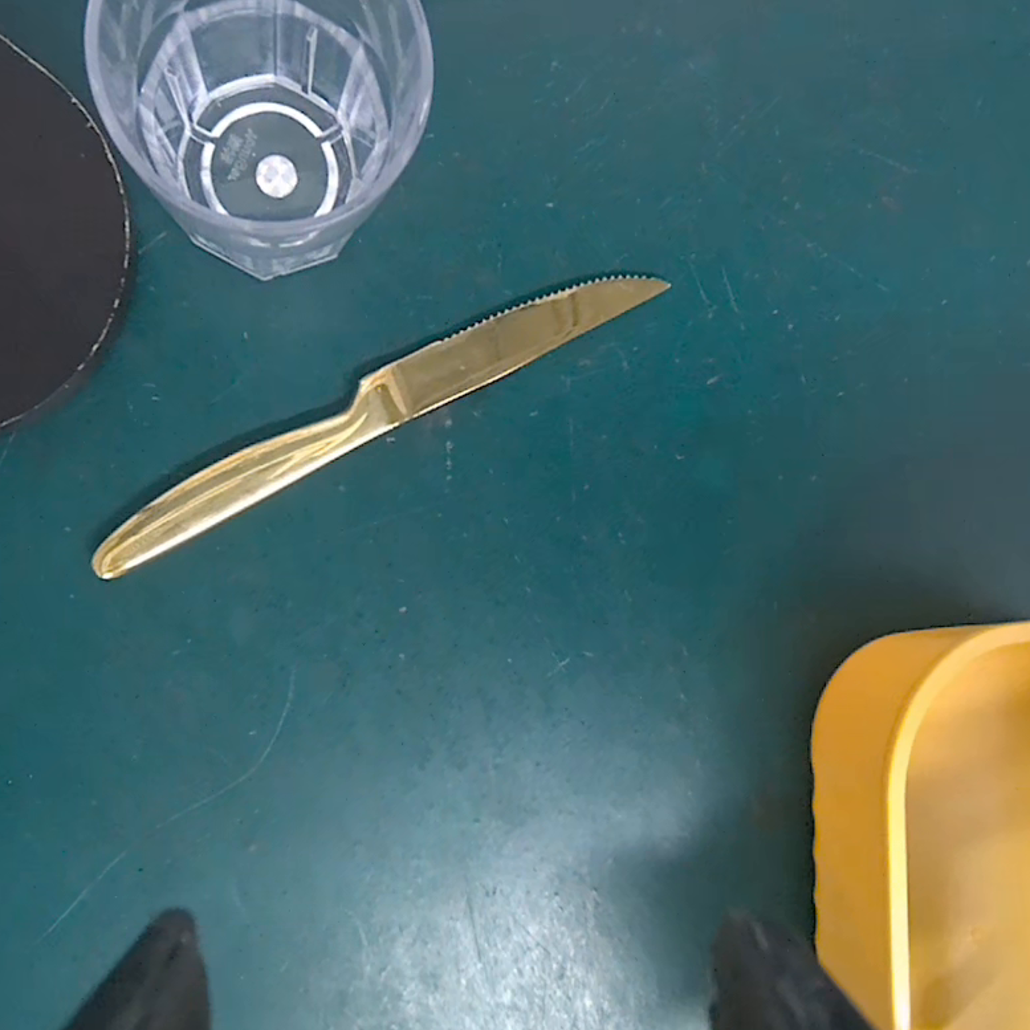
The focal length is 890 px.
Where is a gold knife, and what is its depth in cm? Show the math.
Pixel: (526, 333)
Edges: (95, 551), (627, 276)
Apparent size = sqrt((627 - 95)**2 + (551 - 276)**2) = 599 px
True size ~ 20.5 cm
Distance = focal length * true size / apparent size = 890 * 20.5 / 599 = 30.5 cm
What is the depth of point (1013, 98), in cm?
36.5
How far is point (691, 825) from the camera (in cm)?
32.7
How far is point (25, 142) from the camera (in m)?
0.271
